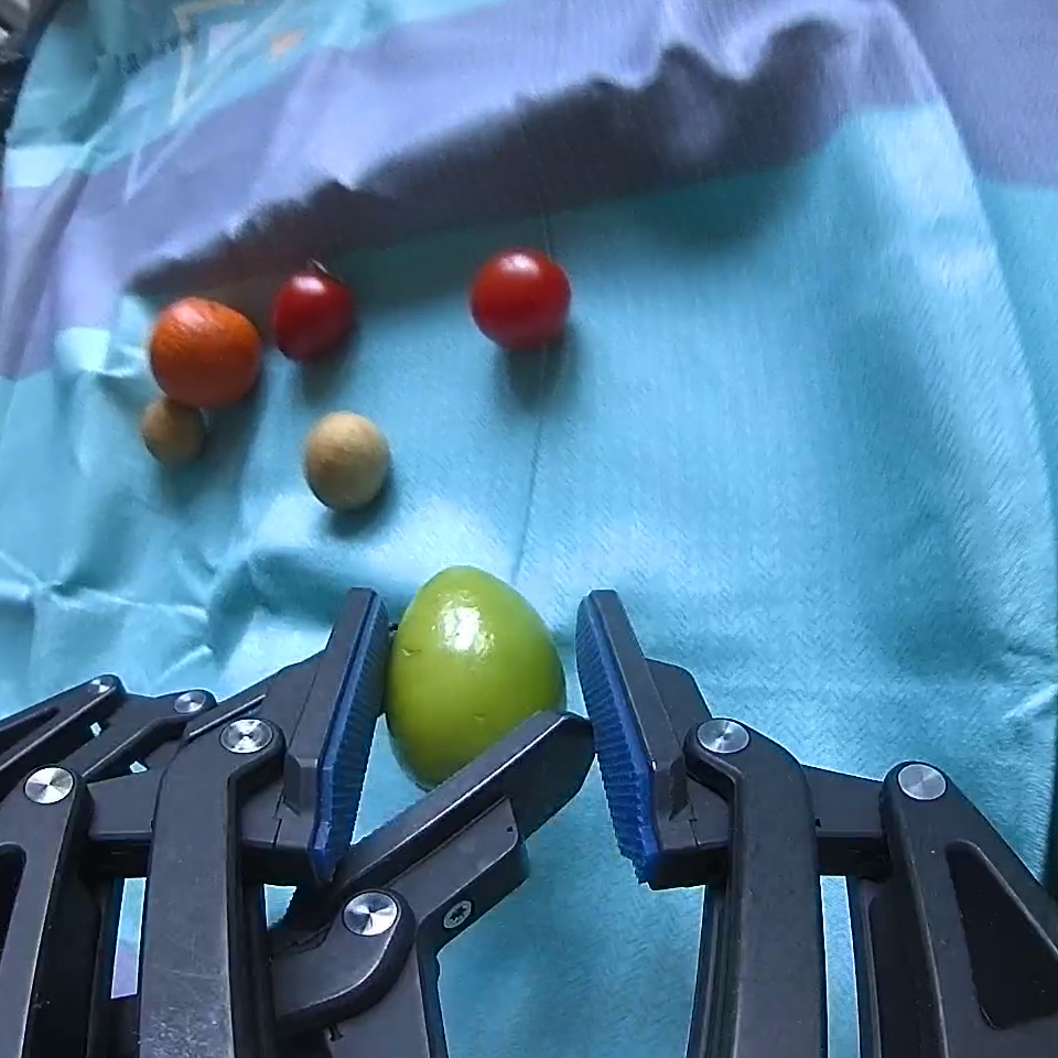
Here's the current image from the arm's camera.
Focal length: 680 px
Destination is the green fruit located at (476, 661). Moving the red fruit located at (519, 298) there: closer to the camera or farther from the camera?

closer

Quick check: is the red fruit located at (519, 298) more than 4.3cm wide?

no

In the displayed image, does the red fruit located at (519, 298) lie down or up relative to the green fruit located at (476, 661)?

up

